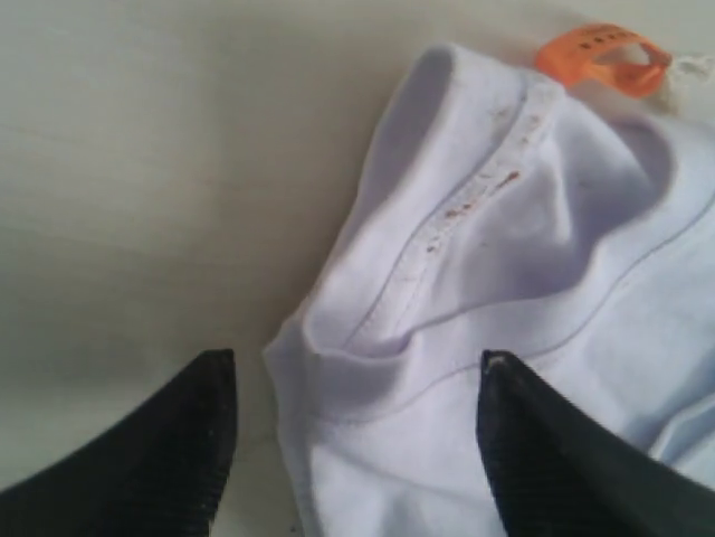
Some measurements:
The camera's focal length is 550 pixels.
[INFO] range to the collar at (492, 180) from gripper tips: 6.0 cm
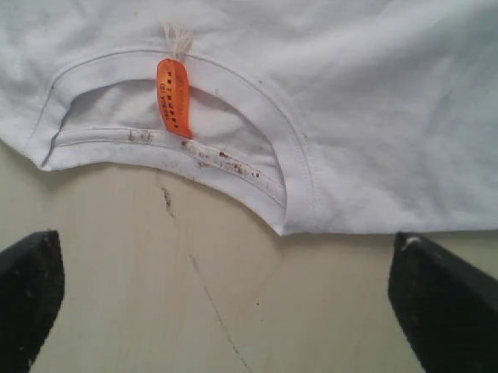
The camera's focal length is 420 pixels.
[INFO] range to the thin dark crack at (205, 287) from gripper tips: 17.8 cm
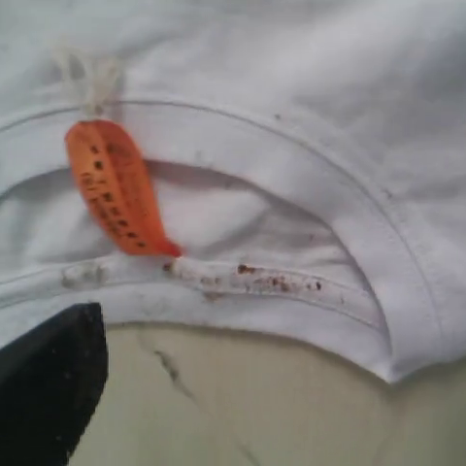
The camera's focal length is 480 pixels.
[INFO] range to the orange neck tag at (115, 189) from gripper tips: 7.0 cm
